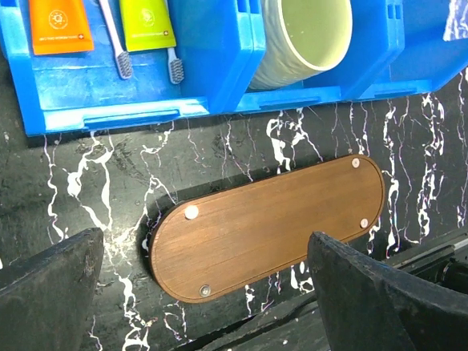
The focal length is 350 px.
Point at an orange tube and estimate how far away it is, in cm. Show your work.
Position in the image: (61, 30)
Edges: (31, 28), (87, 23)
Size in pixels = √((87 − 31)² + (28 − 23)²) = 56 px
Actual size ≈ 4.2 cm
Depth = focal length × actual size / size in pixels = 350 × 4.2 / 56 = 26.2 cm
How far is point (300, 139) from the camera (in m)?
0.406
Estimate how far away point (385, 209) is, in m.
0.481
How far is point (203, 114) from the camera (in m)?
0.288
